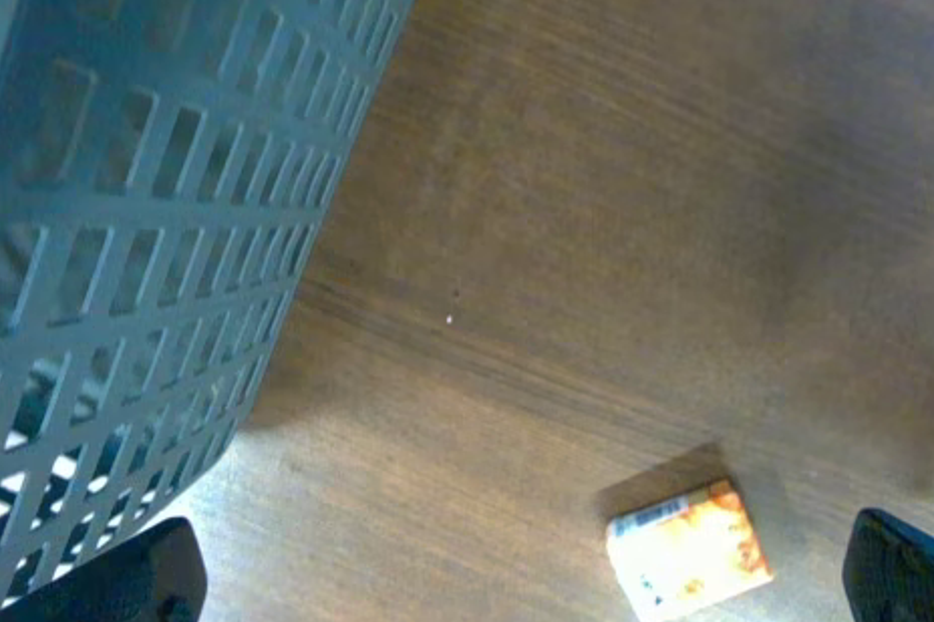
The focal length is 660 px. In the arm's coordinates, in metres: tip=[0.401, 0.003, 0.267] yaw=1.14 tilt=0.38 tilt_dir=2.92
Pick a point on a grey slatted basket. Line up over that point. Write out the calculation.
Grey slatted basket: pixel (127, 103)
Where the gripper would land: (569, 341)
Gap right in the image ≈ -0.099 m
Gap up in the image ≈ 0.079 m
Image right, in the arm's axes = (cos(yaw), sin(yaw)) = (cos(1.14), sin(1.14)) = (0.418, 0.909)
Image up, in the arm's axes = (-sin(yaw), cos(yaw)) = (-0.909, 0.418)
Move = gap right × image right + gap up × image up = -0.099 × (0.418, 0.909) + 0.079 × (-0.909, 0.418) = (-0.113, -0.057) m
Goal = tip + move = (0.401, 0.003) + (-0.113, -0.057) = (0.288, -0.054) m
Length of the move = √((-0.113)² + (-0.057)²) = 0.127 m
Lined up already (within 0.02 m)? 0.127 ≥ 0.02, so no
